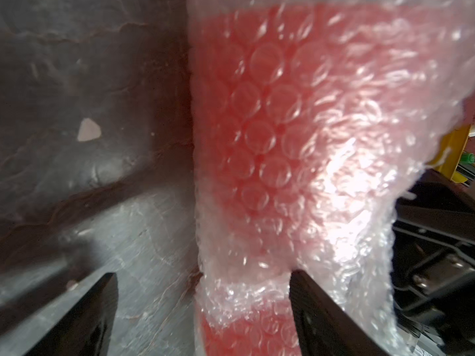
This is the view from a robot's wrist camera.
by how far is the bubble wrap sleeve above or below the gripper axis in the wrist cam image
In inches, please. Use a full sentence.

In the gripper's frame, the bubble wrap sleeve sits relative to its pointing line, up or down, at 3.3in up.

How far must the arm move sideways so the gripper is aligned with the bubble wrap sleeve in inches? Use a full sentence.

The side-to-side move that centers the gripper on the bubble wrap sleeve is 1.5in right.

